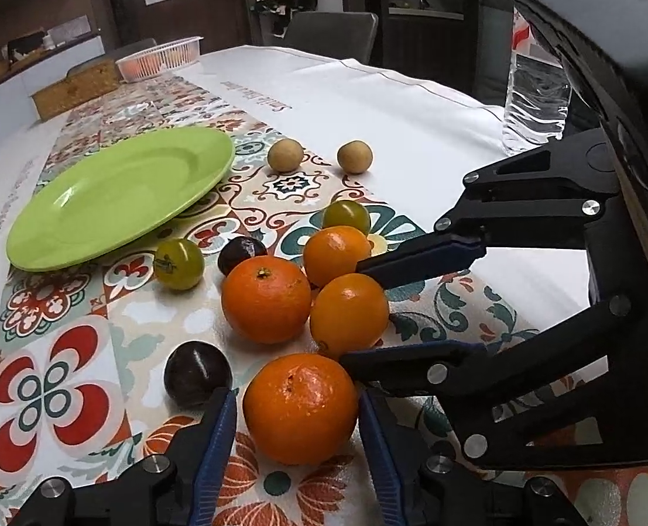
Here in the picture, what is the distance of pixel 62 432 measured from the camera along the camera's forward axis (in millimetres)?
123

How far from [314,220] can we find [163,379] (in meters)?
0.133

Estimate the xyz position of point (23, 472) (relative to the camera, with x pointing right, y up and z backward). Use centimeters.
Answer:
(-14.4, -9.6, -10.4)

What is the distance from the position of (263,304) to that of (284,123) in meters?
0.290

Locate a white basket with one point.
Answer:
[161,59]

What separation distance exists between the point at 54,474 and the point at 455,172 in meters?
0.335

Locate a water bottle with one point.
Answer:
[535, 90]

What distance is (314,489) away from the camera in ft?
0.364

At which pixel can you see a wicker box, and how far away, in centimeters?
[76,90], 74.2 centimeters

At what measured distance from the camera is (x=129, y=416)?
0.435 feet

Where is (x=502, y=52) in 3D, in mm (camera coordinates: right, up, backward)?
(699, 836, -1100)

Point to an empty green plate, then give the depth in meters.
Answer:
(123, 198), 0.270 meters

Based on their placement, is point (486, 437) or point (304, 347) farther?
point (304, 347)

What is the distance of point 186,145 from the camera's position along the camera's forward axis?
318mm

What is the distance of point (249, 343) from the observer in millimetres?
162

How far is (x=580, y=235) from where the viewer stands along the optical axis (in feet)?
0.326

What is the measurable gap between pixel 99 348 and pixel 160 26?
8.036 feet

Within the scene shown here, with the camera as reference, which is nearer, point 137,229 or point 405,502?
point 405,502

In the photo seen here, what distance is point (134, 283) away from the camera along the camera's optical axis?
0.647ft

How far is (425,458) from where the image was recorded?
0.077 meters

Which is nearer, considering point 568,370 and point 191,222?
point 568,370

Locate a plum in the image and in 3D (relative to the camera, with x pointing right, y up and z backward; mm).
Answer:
[197, 376], at (-49, -43, -128)
